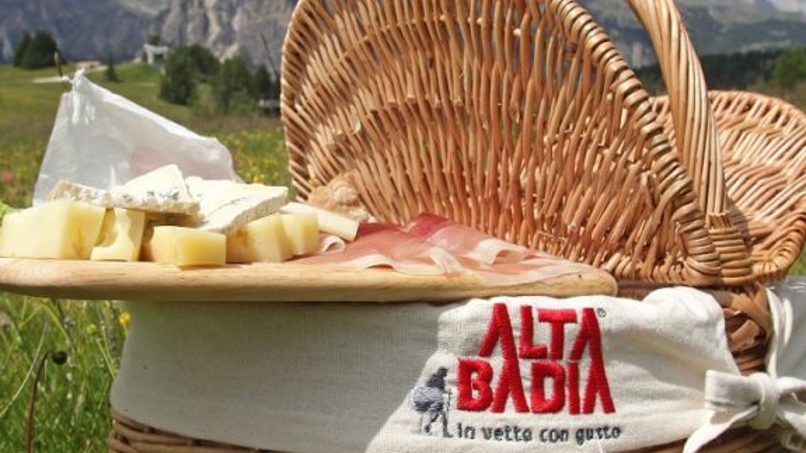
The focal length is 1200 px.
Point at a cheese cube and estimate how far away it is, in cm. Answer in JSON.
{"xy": [49, 230], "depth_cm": 55.4}
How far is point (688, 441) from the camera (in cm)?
57.2
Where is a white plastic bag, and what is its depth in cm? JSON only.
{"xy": [119, 142], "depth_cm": 72.3}
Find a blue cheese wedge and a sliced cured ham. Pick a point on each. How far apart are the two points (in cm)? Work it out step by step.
Blue cheese wedge: pixel (233, 202), depth: about 60.4 cm
Sliced cured ham: pixel (443, 253), depth: about 62.2 cm
Difference across the image: about 11.0 cm
Depth difference = 62.2 - 60.4 = 1.8 cm
Straight-line distance = sqrt(difference across the image^2 + depth difference^2) = sqrt(11.0^2 + 1.8^2) = 11.1 cm
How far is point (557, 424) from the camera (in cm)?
55.3
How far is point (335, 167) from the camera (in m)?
0.937
